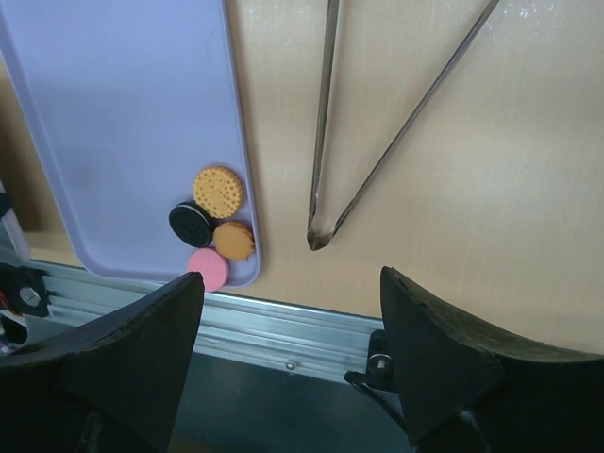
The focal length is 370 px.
Query: In the left-right direction, how far is the tray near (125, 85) from the fingers? I need it in centimeters.
Result: left 15.0 centimetres
Query: In the left-right direction, how far is the pink cookie from the fingers? I need it in centimeters.
Result: left 9.0 centimetres
Query: How far away from the viewer does the pink cookie sit? I need it in centimeters.
Result: about 36.7 centimetres
